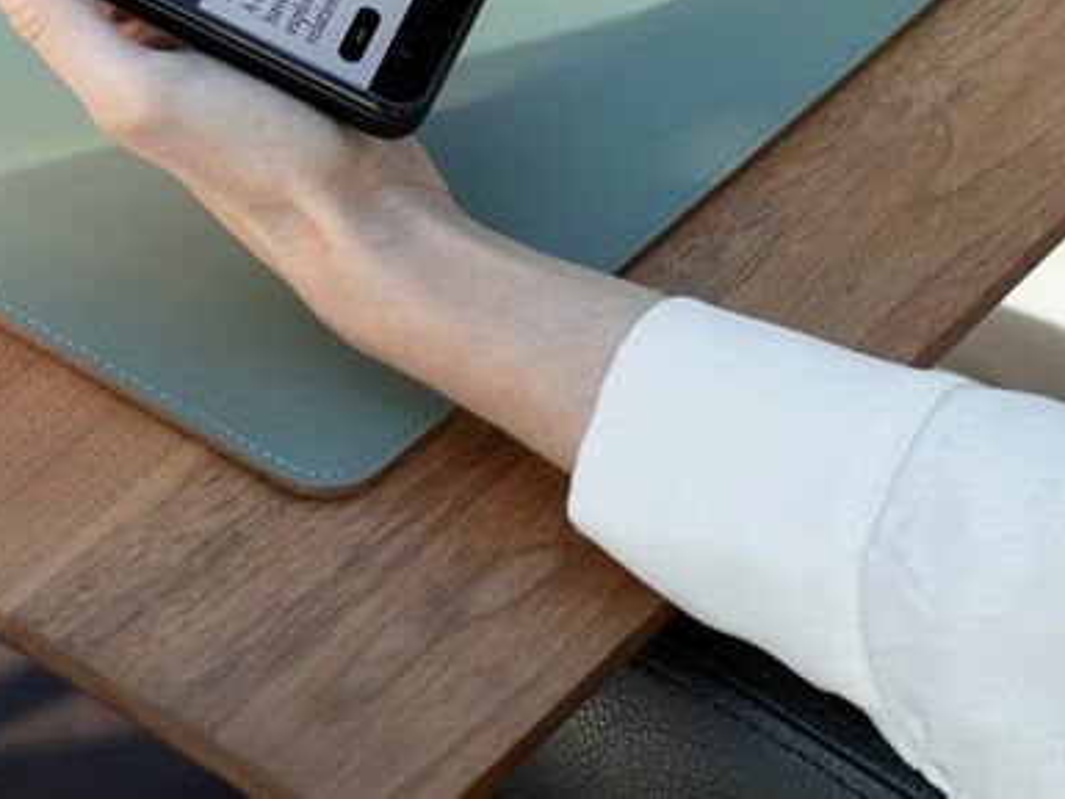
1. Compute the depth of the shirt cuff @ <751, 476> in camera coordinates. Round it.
~95 centimetres
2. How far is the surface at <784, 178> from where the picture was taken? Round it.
~104 centimetres
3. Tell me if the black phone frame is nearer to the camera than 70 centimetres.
No
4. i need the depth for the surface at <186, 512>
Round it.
~97 centimetres
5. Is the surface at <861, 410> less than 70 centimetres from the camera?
No
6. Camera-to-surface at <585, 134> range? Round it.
~105 centimetres
